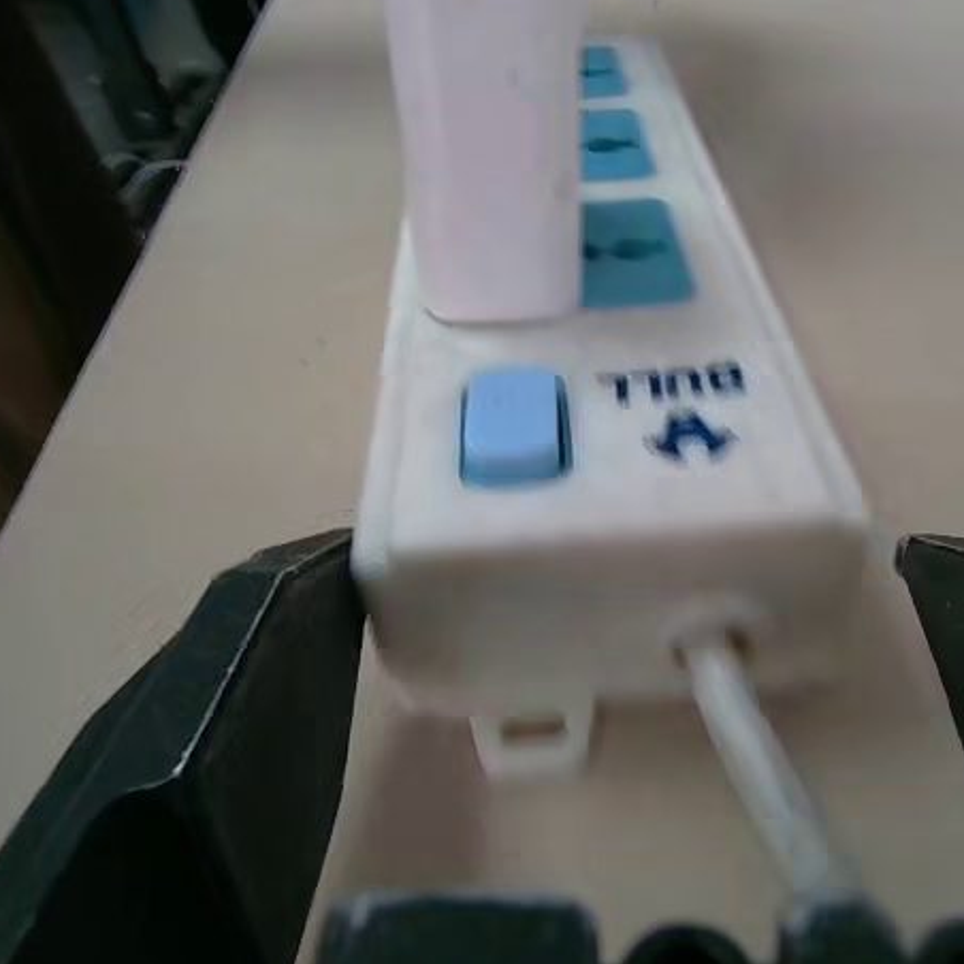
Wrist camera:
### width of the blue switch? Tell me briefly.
Just about 0.5 in.

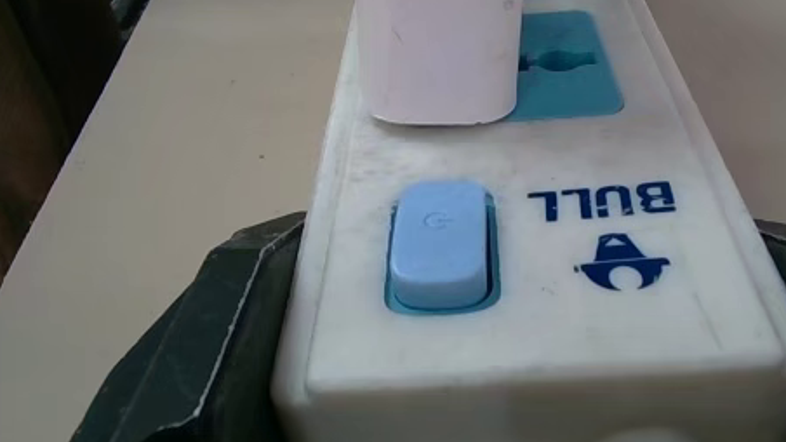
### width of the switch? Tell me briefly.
Just about 0.4 in.

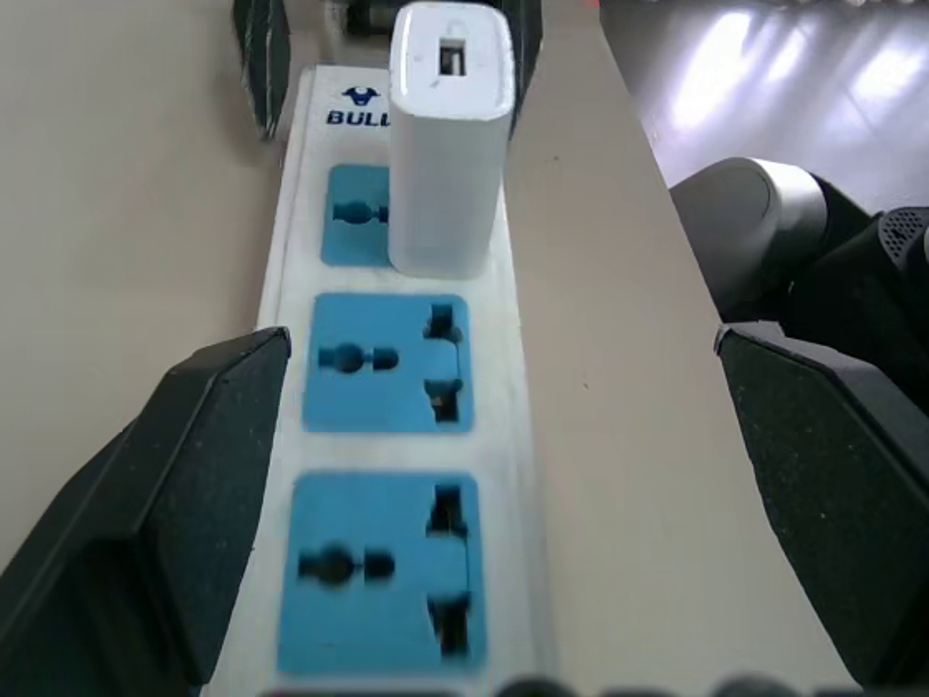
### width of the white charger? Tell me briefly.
Just about 0.9 in.

